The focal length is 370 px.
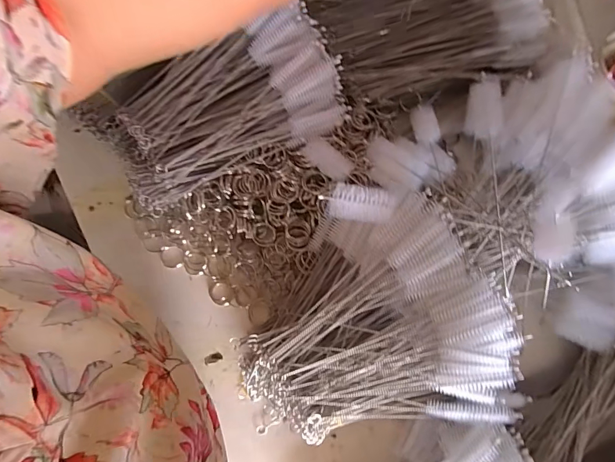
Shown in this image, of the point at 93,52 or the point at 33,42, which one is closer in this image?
the point at 33,42

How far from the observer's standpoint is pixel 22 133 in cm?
26.1

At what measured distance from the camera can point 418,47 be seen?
0.40 meters

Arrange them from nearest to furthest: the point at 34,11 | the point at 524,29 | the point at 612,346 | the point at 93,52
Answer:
the point at 34,11, the point at 93,52, the point at 612,346, the point at 524,29

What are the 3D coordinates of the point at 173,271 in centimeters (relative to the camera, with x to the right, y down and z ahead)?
(-14.1, 4.6, 40.2)

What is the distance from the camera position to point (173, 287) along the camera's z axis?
0.40 m

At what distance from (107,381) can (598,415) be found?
395 millimetres

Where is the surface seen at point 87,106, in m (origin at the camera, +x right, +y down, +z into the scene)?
(-0.217, -0.121, 0.403)

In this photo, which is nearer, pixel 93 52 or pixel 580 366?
pixel 93 52

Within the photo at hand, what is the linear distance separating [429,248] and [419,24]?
0.857 ft

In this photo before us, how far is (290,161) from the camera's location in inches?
14.81

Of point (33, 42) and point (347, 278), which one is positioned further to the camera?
point (347, 278)

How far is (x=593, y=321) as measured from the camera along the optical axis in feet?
1.05

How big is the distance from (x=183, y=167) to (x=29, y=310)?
0.21 metres

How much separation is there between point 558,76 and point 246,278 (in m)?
0.34

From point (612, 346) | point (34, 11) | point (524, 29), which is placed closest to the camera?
point (34, 11)

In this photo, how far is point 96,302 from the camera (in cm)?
25.4

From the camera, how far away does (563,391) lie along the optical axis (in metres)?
0.32

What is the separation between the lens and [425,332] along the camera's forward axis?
0.953 feet

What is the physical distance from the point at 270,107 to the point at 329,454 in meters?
0.35

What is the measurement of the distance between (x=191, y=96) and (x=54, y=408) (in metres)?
0.30

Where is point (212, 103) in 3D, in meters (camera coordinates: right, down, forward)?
(-0.092, -0.123, 0.387)

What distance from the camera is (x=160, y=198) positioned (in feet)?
1.31
